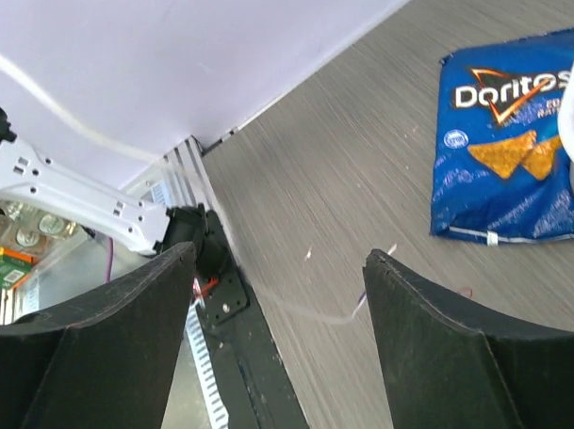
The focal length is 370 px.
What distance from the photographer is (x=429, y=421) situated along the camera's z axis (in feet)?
0.282

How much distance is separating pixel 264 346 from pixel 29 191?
33.8 cm

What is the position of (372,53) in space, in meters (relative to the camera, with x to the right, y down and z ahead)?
(0.152, -0.287, 0.649)

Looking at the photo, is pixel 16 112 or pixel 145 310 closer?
pixel 145 310

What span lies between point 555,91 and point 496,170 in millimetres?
119

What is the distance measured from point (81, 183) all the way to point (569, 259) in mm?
538

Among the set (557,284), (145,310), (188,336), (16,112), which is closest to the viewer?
(145,310)

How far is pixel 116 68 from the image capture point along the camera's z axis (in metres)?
0.621

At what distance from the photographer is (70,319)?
74mm

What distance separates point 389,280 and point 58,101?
2.277ft

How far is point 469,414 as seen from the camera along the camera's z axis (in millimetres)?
71

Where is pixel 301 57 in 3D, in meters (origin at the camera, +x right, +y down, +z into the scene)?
(0.028, -0.311, 0.724)

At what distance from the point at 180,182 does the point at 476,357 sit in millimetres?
718

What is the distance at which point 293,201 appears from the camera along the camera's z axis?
1.935 feet

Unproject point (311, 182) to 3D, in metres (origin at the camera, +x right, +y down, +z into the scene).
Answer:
(0.039, -0.052, 0.590)

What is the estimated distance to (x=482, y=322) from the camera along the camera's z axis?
0.242 ft

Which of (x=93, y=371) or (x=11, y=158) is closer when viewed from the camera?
(x=93, y=371)

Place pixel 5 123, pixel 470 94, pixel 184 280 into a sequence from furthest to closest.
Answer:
pixel 470 94, pixel 5 123, pixel 184 280

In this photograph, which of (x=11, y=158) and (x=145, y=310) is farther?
(x=11, y=158)

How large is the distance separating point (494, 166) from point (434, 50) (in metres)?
0.258

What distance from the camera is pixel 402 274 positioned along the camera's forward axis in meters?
0.111

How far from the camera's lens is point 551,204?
39.1 cm

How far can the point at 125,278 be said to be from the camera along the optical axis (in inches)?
4.12
